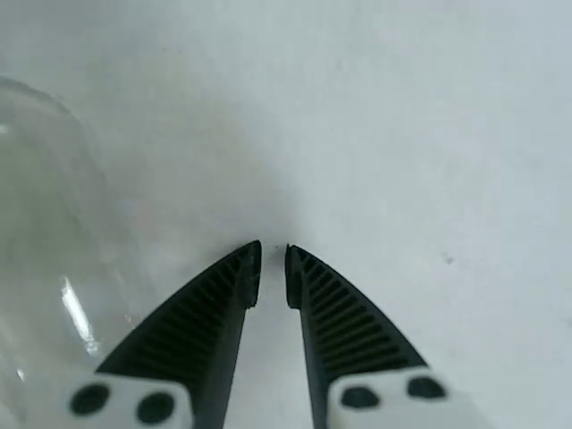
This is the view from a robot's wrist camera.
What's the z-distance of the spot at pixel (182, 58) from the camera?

134 millimeters

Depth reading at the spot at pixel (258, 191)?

150 millimeters

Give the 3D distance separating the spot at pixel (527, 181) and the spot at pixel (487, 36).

59 millimeters

